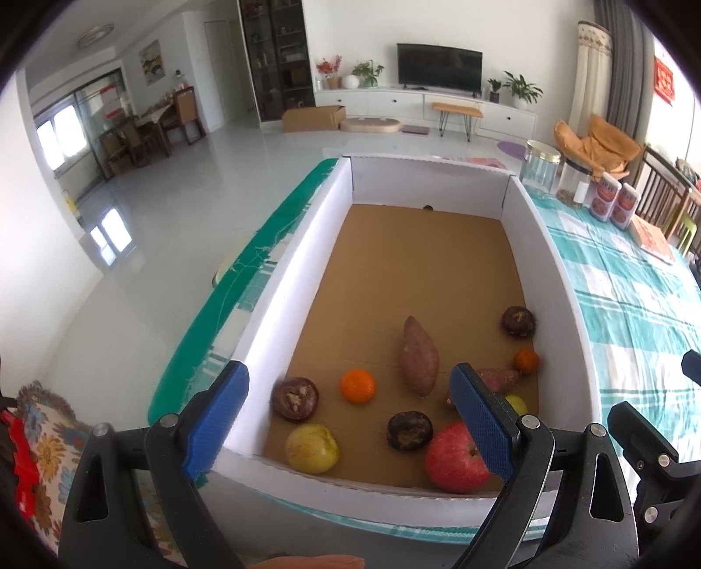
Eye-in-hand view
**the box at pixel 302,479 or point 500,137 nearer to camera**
the box at pixel 302,479

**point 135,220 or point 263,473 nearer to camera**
point 263,473

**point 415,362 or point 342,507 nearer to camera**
point 342,507

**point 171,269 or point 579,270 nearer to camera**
point 579,270

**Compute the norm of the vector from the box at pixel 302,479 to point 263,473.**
1.1 in

